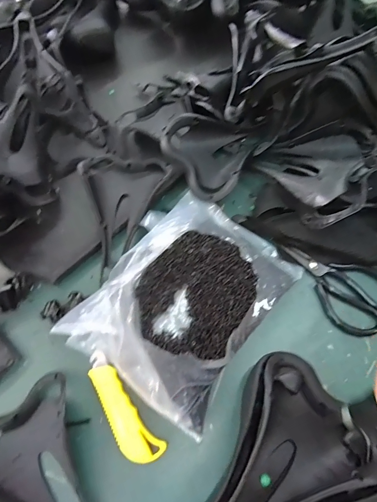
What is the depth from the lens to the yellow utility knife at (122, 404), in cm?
39.5
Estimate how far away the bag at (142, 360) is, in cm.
42.6
